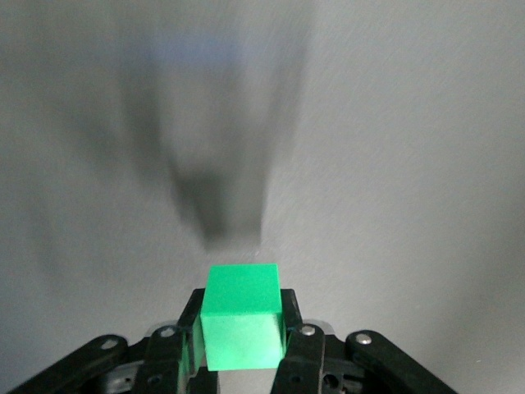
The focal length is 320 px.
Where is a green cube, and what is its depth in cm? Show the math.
Position in the image: (243, 316)
Opposite edges: (240, 264), (244, 368)
Apparent size = √((244 - 240)² + (368 - 264)²) = 104 px
Actual size ≈ 4.7 cm
Distance = focal length · actual size / apparent size = 320 · 4.7 / 104 = 14.5 cm
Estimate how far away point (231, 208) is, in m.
0.183
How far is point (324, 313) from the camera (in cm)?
23.3
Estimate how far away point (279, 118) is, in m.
0.162
